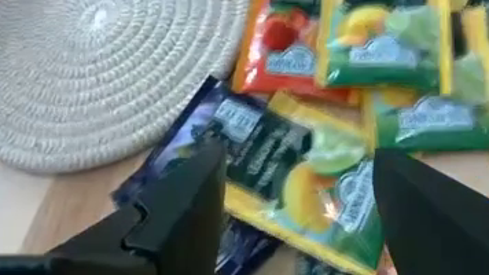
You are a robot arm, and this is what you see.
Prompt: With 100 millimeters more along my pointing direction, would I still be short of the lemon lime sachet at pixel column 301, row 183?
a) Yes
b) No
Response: b

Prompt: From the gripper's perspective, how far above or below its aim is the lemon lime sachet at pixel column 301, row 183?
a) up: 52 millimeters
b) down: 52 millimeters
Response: b

